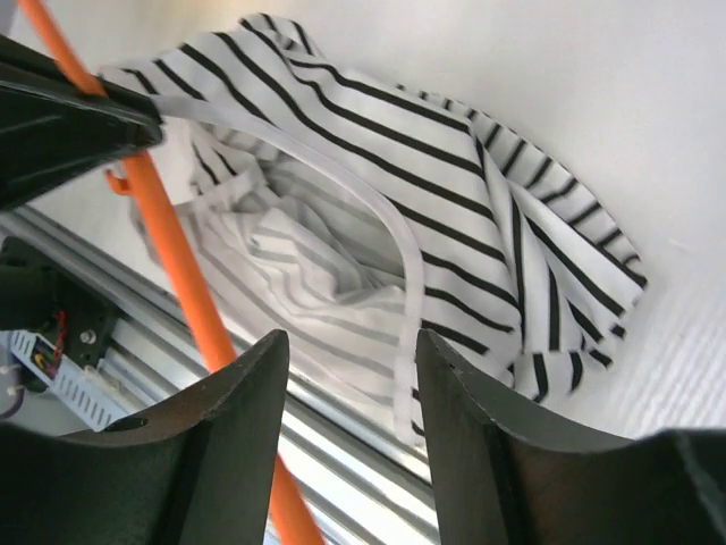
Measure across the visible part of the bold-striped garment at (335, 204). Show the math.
Actual span ≈ 29.4 cm
Opposite edges: (124, 64), (595, 376)
Span in pixels = √((595 - 124)² + (376 - 64)²) = 565 px
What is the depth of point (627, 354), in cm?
24.2
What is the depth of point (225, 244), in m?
0.313
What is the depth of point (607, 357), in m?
0.229
